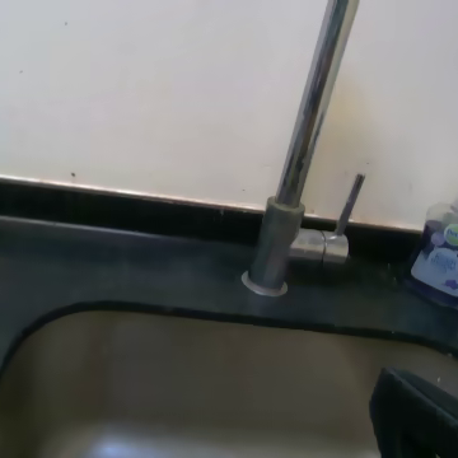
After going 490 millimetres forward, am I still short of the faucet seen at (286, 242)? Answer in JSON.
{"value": false}

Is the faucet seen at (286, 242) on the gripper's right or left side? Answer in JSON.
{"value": "right"}

